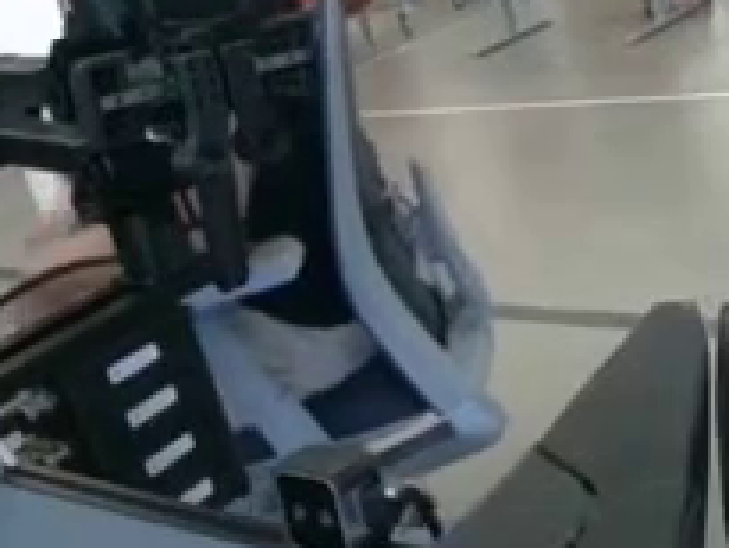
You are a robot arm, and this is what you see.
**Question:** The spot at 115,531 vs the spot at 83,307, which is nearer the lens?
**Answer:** the spot at 115,531

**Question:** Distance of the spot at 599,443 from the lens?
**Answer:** 7.6 centimetres

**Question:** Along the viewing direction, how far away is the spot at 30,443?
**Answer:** 92.1 centimetres

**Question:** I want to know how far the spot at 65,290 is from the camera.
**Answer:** 104.3 centimetres

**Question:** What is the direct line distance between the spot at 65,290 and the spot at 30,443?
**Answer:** 16.4 centimetres

